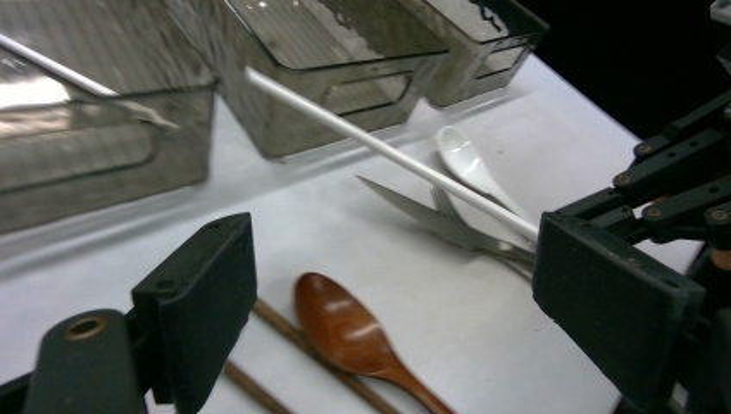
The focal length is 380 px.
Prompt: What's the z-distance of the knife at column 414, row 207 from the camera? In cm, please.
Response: 26.1 cm

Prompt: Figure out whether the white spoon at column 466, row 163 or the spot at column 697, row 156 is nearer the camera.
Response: the spot at column 697, row 156

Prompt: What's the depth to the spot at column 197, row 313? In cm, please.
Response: 6.7 cm

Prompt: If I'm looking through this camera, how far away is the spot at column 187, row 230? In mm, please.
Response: 216 mm

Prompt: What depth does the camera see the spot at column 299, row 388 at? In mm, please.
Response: 185 mm

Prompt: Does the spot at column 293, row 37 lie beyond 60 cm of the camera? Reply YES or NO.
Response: NO

